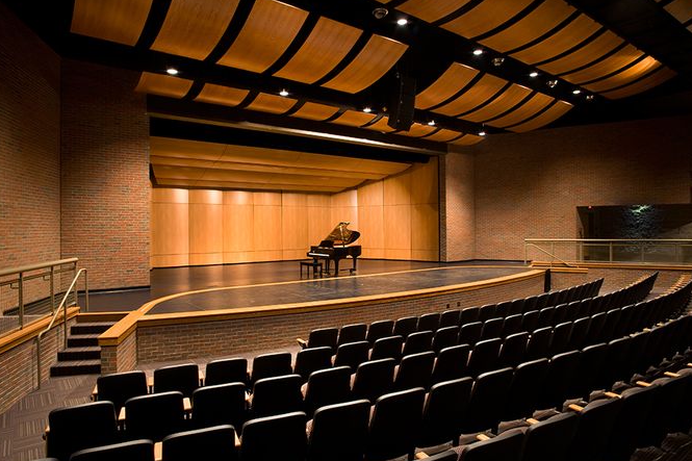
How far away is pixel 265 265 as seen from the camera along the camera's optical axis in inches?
635

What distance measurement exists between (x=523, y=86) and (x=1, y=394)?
13313 mm

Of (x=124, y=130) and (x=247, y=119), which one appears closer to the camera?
(x=124, y=130)

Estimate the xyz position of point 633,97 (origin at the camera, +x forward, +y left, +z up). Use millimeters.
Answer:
(14867, -9725, 4510)

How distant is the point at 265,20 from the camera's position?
26.3 ft

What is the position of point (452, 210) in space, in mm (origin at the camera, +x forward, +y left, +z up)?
(16651, -4042, 752)

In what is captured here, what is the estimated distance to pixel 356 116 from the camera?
12.7 meters

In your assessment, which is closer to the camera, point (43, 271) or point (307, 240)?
point (43, 271)

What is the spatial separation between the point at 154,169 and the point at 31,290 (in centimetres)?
788

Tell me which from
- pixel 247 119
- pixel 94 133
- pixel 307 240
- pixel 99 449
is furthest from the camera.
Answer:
pixel 307 240

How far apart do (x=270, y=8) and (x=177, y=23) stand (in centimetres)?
166

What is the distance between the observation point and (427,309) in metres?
9.10

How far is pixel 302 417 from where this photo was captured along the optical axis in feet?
8.34

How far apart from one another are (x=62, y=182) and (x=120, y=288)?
2.52 metres

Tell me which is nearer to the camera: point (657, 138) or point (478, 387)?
point (478, 387)

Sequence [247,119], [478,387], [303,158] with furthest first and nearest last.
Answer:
1. [303,158]
2. [247,119]
3. [478,387]

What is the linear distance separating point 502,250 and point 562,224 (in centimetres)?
231

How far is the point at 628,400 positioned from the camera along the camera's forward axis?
271 centimetres

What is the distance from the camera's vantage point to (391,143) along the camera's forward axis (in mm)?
14980

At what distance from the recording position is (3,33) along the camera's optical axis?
6836 millimetres

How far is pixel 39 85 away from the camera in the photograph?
796 centimetres

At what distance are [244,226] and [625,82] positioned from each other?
1361cm

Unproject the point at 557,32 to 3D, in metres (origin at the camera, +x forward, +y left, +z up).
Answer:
(9.40, -4.55, 4.26)
